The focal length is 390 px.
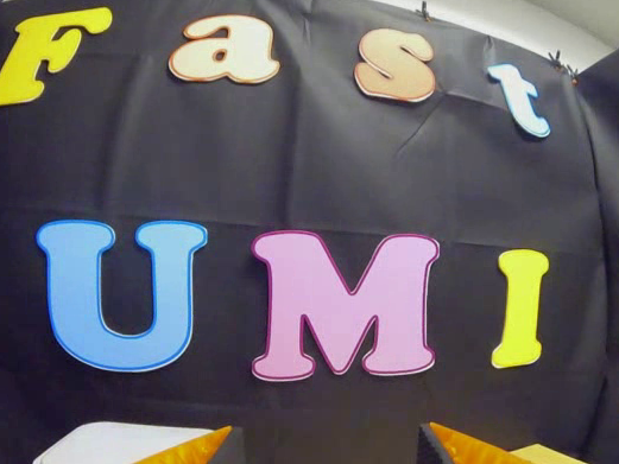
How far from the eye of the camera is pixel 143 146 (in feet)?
2.229

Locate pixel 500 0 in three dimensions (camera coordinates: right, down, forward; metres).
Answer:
(0.709, -1.038, 1.072)

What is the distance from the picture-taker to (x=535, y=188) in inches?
30.87

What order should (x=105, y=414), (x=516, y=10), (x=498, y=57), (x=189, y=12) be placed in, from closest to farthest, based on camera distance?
(x=105, y=414) < (x=189, y=12) < (x=498, y=57) < (x=516, y=10)

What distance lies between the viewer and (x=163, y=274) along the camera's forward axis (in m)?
0.647

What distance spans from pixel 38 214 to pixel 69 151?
154mm

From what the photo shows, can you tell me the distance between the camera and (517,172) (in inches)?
30.81

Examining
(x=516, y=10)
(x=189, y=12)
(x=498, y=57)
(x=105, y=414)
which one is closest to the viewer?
(x=105, y=414)

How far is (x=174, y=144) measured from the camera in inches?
27.26

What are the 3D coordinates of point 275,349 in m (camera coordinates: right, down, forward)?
(-0.065, 0.242, 0.659)

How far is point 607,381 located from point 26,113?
161.2cm

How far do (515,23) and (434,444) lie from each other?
58.69 inches

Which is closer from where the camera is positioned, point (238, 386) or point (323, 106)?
point (238, 386)

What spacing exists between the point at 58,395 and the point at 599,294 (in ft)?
4.257

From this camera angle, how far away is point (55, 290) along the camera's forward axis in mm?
600

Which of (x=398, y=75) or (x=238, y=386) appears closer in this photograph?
(x=238, y=386)

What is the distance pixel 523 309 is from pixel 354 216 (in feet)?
1.454

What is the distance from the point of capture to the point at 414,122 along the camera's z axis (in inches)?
30.38

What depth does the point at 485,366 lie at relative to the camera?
70.2 cm

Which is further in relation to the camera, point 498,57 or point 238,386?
point 498,57

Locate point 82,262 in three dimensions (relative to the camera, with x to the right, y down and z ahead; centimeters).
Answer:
(-42.3, 5.7, 61.6)

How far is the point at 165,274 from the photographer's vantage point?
2.126 ft

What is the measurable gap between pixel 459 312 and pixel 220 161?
57.9 cm
